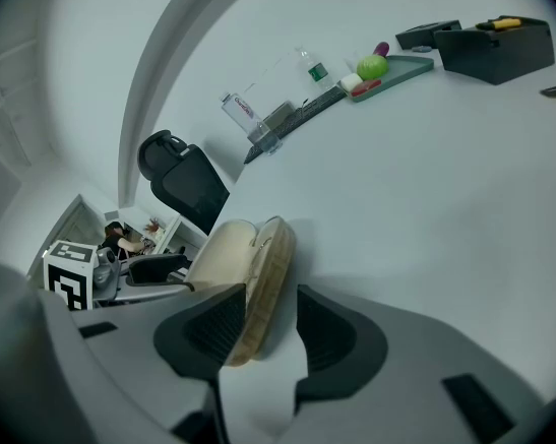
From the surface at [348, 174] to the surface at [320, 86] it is 56 centimeters.
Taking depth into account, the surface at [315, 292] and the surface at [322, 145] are 27 centimeters apart.
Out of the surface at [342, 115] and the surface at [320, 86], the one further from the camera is the surface at [320, 86].
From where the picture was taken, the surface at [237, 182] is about 53 centimeters away.
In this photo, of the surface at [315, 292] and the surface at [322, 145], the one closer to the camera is the surface at [315, 292].
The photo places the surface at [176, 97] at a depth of 60 centimeters.
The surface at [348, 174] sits 19 centimeters from the camera.
